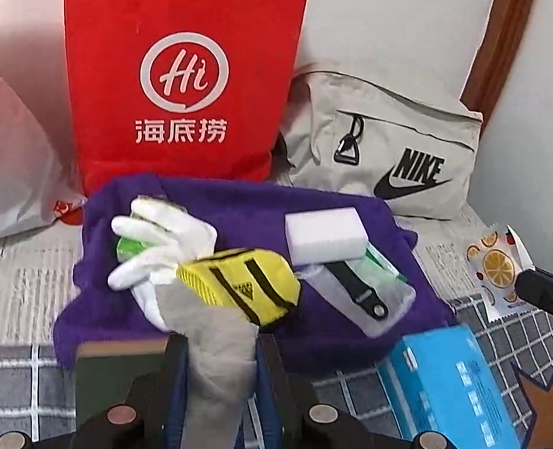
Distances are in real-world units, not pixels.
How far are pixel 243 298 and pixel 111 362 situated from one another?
0.117 m

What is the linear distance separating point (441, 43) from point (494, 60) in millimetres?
134

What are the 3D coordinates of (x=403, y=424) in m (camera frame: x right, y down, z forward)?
(0.117, 0.168, 0.268)

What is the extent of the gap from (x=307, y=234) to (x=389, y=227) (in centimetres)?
12.4

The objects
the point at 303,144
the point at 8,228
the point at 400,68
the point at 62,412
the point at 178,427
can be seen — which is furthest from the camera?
the point at 400,68

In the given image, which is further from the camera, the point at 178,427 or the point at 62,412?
the point at 62,412

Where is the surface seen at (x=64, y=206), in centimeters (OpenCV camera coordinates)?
(-23.3, -2.4, 35.6)

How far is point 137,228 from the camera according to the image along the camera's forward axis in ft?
0.992

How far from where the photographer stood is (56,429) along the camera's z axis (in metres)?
0.192

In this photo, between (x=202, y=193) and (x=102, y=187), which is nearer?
(x=102, y=187)

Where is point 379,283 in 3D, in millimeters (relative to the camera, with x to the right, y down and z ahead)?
(112, 61, 379)

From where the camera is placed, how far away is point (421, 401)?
0.820 feet

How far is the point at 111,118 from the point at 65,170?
0.317 feet

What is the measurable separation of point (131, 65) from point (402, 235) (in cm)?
34.6

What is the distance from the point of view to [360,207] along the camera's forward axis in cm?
45.7

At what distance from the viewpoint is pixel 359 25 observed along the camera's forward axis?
19.43 inches

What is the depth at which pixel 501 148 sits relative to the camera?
653 mm

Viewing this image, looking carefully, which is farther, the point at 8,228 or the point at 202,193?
the point at 202,193

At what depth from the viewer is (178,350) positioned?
100mm

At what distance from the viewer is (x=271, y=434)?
7.7 centimetres

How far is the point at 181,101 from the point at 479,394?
1.265 ft

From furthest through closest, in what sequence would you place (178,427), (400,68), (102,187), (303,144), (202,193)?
1. (400,68)
2. (303,144)
3. (202,193)
4. (102,187)
5. (178,427)

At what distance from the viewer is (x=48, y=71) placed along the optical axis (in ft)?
1.135
